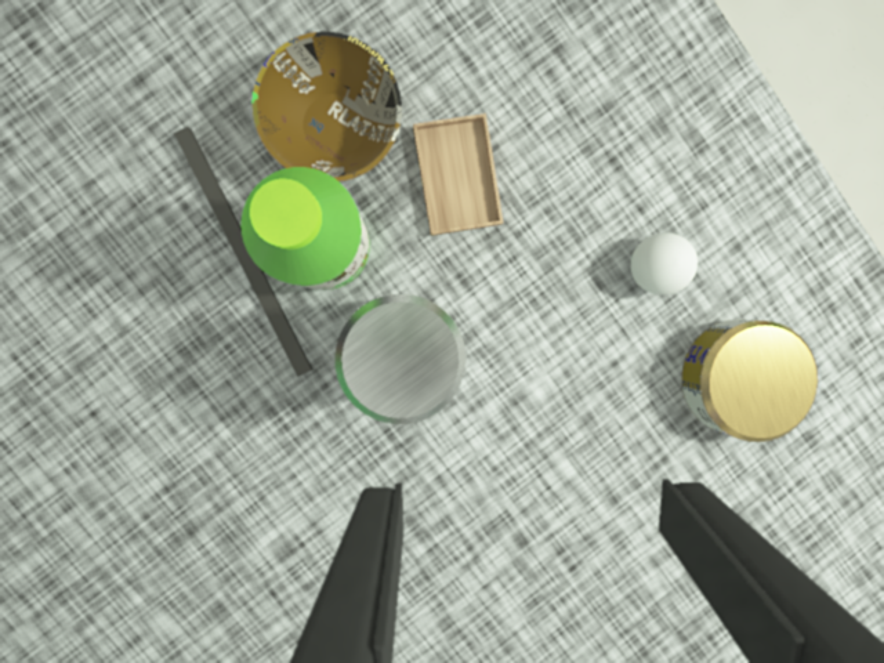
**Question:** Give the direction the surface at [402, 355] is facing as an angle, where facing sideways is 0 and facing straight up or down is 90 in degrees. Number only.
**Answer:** 90

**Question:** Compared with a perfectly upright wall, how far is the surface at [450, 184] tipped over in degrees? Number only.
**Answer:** 90

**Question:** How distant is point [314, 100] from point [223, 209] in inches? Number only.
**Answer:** 3.8

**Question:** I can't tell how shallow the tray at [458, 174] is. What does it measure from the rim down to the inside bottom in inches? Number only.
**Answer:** 0.3

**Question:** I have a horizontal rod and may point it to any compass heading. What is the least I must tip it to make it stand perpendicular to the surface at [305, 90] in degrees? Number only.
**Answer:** 42

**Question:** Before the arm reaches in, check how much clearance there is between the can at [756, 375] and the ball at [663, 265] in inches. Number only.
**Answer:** 1.6

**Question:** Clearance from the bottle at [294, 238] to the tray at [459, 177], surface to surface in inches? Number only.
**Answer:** 1.7

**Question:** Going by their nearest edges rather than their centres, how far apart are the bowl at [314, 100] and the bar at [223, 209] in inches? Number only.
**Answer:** 2.0

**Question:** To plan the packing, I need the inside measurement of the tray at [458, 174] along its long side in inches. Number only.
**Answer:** 2.8

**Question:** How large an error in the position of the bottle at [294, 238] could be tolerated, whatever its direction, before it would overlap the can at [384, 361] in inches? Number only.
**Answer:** 0.9

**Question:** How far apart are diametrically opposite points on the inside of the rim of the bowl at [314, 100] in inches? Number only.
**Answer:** 3.4

